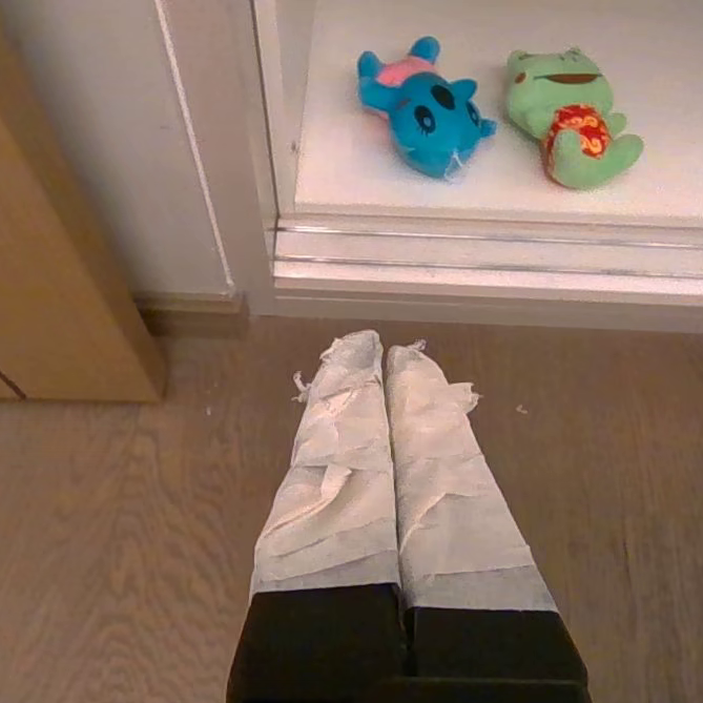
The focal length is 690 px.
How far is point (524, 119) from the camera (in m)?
0.81
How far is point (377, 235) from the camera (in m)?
0.82
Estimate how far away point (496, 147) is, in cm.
85.6
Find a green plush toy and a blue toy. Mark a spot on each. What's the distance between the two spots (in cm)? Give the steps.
Green plush toy: at (560, 101), depth: about 79.0 cm
Blue toy: at (430, 111), depth: about 77.0 cm
Difference across the image: about 15.7 cm
Depth difference = 79.0 - 77.0 = 2.0 cm
Distance = sqrt(difference across the image^2 + depth difference^2) = sqrt(15.7^2 + 2.0^2) = 15.8 cm
